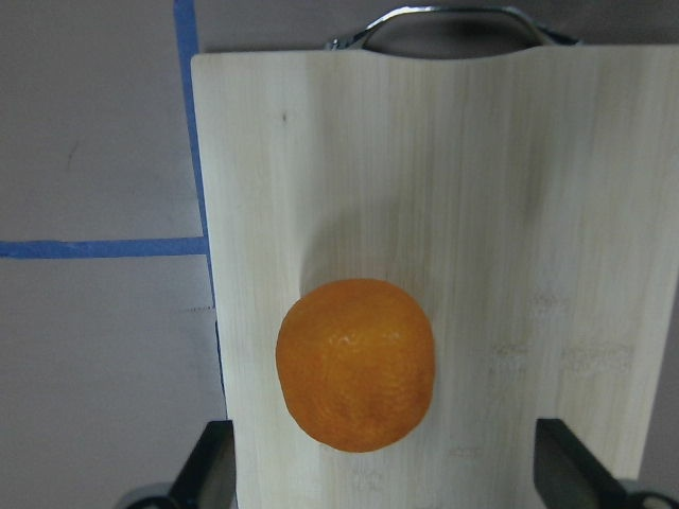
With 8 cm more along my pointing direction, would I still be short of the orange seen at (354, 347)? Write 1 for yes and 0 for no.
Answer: 0
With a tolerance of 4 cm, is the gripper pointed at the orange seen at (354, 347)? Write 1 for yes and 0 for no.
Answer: 1
